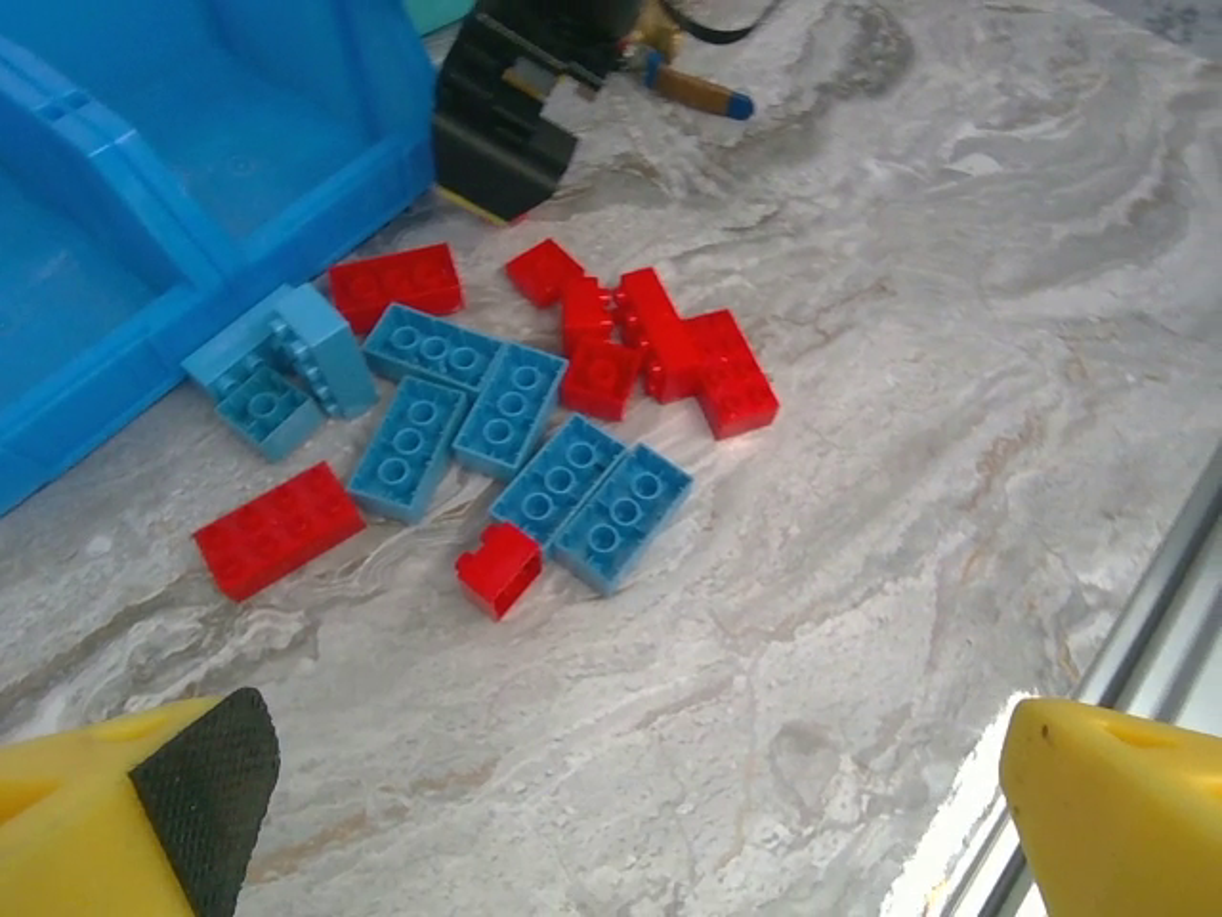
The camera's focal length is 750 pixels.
1. To bring the light blue brick at (608, 533) toward the red lego at (302, 516), should the gripper drag it rightward in the image?
no
2. Is less or more of the blue tray at (201, 151) found on the photo's right half than on its left half?
less
3. Is it untrue that the light blue brick at (608, 533) is not left of the red lego at (302, 516)?
no
